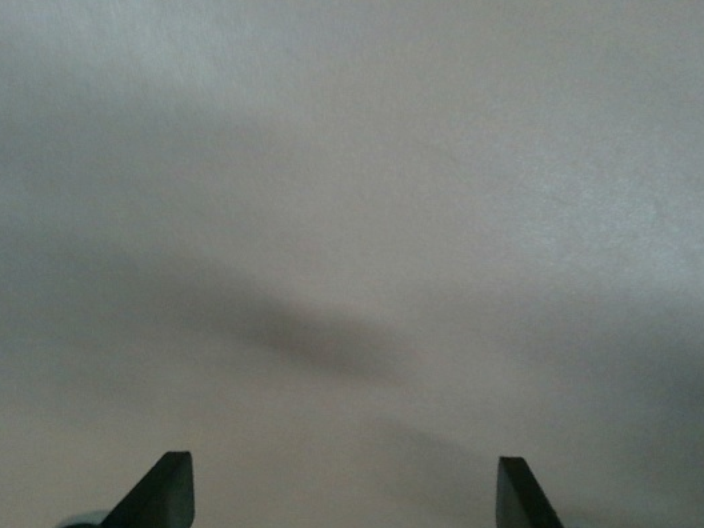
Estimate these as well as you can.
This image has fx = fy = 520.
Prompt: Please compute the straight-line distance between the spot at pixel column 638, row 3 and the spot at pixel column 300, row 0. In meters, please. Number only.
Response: 0.142

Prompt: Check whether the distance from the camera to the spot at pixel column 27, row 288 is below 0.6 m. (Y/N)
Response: Y

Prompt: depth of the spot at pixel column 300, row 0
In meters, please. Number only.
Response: 0.221

